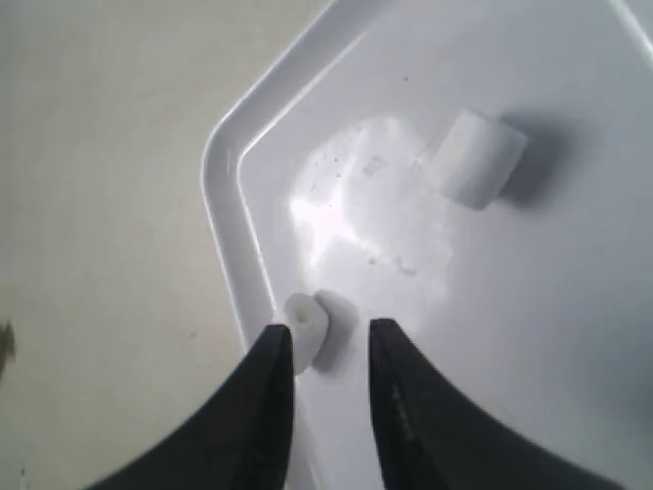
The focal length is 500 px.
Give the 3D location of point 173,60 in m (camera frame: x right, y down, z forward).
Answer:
(-0.087, -0.093, 0.289)

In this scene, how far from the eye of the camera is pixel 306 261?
20.8 centimetres

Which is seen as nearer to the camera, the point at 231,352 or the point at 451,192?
the point at 451,192

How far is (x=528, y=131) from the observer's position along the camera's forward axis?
149 millimetres

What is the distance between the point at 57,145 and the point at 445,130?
1.125ft

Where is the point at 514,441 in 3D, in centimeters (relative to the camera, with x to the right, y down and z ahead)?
(2.6, 2.9, 6.9)

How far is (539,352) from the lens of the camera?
144 mm

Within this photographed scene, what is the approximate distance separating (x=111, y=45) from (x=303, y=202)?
21.9cm

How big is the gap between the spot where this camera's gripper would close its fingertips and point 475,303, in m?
0.059

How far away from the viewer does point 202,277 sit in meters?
0.262

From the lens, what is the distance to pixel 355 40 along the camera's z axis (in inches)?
7.67

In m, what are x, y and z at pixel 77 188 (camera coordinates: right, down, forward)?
(-0.182, -0.026, 0.371)

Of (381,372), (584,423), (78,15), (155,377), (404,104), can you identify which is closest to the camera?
(381,372)

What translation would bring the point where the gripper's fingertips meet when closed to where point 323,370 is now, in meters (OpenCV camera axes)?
(-0.002, 0.024, 0.079)

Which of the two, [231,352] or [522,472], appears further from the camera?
[231,352]

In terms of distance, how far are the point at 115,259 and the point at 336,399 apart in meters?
0.197

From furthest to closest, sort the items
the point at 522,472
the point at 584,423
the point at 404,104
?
the point at 404,104 → the point at 584,423 → the point at 522,472

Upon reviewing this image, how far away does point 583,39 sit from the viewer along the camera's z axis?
5.49 inches

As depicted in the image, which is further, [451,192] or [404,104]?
[404,104]

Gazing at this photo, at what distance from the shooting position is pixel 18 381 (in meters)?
0.432

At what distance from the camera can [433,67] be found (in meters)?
0.171

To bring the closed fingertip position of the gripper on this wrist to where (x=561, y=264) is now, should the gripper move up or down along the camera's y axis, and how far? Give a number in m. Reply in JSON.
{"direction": "up", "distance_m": 0.022}

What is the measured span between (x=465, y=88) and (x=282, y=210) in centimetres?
9.4

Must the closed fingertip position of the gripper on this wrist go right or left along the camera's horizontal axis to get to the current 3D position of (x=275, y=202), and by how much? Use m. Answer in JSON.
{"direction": "left", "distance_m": 0.024}

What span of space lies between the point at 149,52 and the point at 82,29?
0.108 metres

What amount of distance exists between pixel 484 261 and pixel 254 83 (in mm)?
141

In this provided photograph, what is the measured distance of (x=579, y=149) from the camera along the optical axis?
0.139 meters
